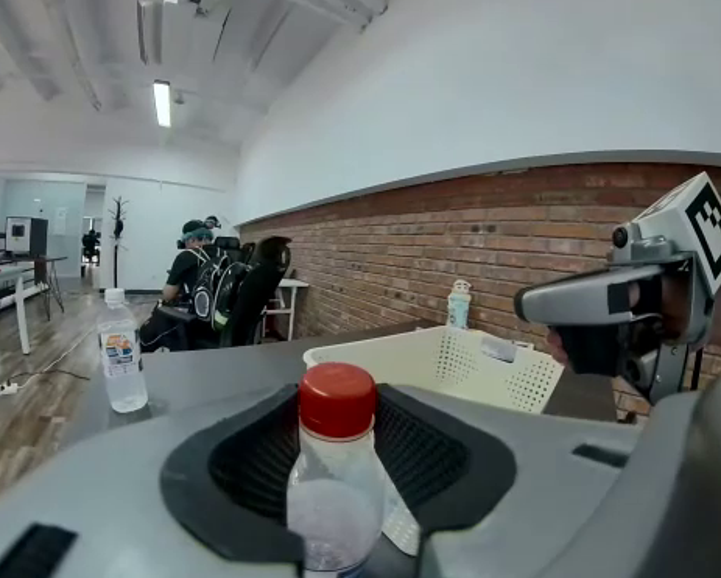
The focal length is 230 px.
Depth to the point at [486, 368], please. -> About 44.5 cm.
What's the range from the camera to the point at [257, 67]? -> The camera is 190.8 cm from the point at [257, 67].
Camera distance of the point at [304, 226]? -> I'd estimate 208.6 cm.
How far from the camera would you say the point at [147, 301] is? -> Around 316.3 cm.
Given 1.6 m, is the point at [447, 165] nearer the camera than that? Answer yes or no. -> yes
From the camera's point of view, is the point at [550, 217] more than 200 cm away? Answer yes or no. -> no
